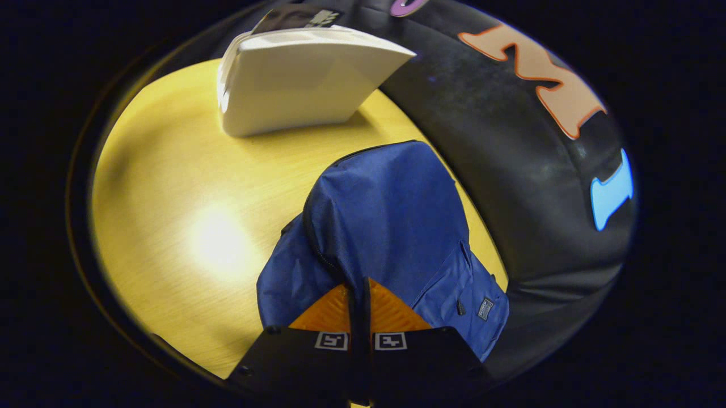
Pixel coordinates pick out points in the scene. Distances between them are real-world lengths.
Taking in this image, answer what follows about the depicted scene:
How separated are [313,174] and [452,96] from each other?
0.357 metres

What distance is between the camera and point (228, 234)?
144 mm

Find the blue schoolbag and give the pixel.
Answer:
[385,221]

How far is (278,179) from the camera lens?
0.647ft

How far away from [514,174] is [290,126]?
443 mm

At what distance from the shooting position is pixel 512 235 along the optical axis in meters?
0.355

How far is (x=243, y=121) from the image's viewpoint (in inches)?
6.46

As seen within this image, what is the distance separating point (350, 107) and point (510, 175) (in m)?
0.361

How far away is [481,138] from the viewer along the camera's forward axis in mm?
307

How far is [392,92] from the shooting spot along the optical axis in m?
0.412

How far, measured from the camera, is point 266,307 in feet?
0.364

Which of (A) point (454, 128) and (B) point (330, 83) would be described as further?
(A) point (454, 128)

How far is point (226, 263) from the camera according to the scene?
0.429 feet

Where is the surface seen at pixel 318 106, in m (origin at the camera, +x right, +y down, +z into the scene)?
(-0.066, -0.173, 0.223)

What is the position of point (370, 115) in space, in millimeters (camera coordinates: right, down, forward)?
(17, -231, 349)

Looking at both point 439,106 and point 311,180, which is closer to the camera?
point 311,180

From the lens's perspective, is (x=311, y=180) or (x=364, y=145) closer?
(x=311, y=180)

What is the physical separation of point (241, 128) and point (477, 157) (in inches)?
18.00
